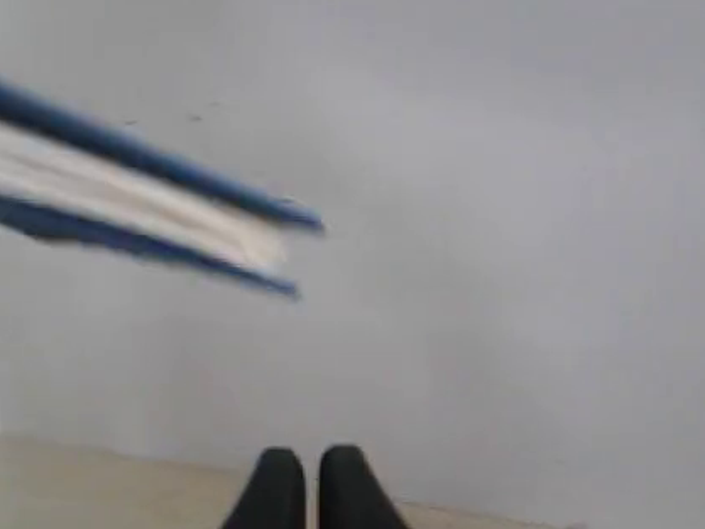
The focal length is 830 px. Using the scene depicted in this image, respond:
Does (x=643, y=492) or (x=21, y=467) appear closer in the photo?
(x=643, y=492)

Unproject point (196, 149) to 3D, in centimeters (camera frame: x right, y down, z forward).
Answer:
(-16.5, -12.2, 88.2)

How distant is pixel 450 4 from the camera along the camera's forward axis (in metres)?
0.724

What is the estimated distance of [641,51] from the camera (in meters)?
0.666

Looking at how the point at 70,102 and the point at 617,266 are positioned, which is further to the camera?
the point at 70,102

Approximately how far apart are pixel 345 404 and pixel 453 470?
5.06 inches

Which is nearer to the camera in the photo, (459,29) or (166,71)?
(459,29)

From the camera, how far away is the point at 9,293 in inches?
42.87

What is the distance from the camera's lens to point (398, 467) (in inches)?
33.69

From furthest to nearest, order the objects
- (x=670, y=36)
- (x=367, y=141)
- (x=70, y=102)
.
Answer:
1. (x=70, y=102)
2. (x=367, y=141)
3. (x=670, y=36)

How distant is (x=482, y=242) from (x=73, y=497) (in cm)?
57.6

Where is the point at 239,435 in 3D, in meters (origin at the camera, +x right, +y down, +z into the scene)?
(-0.131, 0.197, 0.952)

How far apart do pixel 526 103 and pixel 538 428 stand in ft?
0.962

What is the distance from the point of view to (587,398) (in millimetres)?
745

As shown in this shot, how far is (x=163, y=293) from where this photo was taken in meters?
0.958

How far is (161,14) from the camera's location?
0.857 metres

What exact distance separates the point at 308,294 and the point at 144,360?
10.42 inches

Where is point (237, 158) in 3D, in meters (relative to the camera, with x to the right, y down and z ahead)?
(-0.119, -0.110, 0.860)

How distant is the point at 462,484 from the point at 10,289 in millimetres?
643

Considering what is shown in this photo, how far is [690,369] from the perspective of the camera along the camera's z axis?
699 mm

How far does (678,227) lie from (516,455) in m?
0.259

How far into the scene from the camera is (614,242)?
0.706m

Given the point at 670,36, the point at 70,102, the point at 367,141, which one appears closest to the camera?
the point at 670,36
